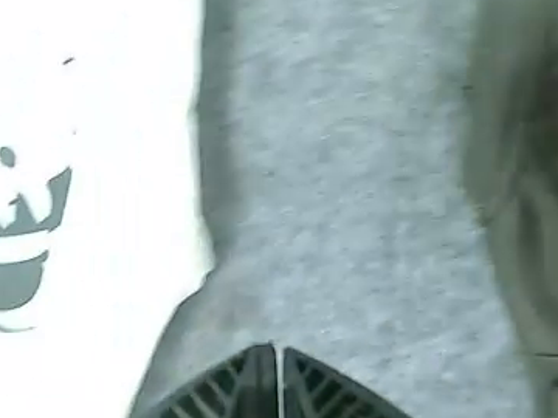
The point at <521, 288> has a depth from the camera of 226 millimetres.
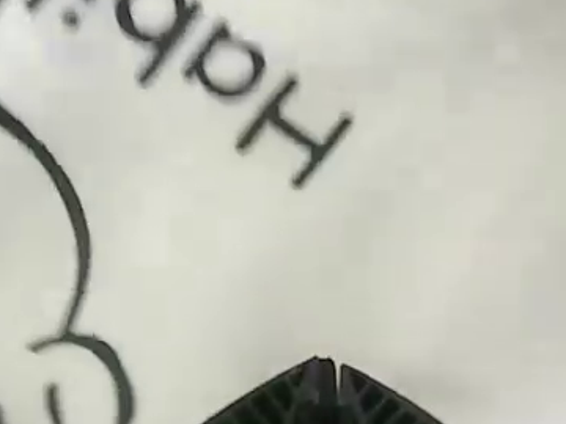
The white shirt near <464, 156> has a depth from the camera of 191 millimetres.
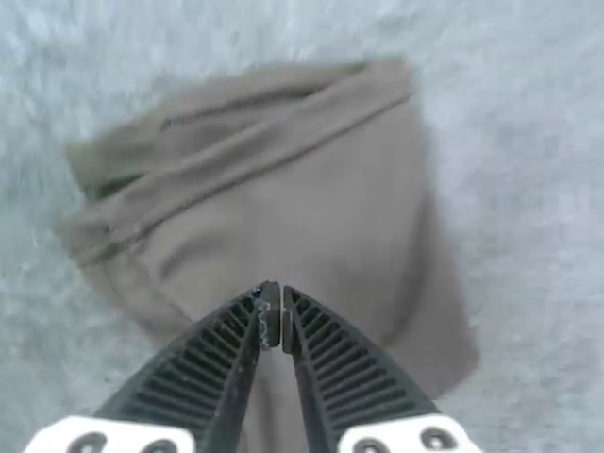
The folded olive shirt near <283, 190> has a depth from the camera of 206 millimetres.
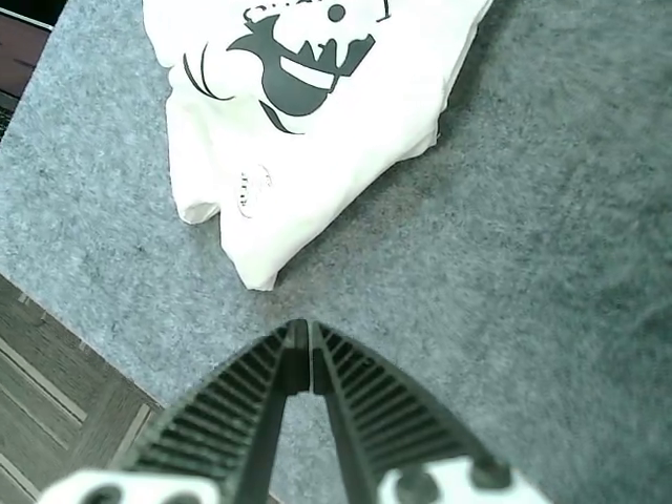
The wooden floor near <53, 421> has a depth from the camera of 770 millimetres.
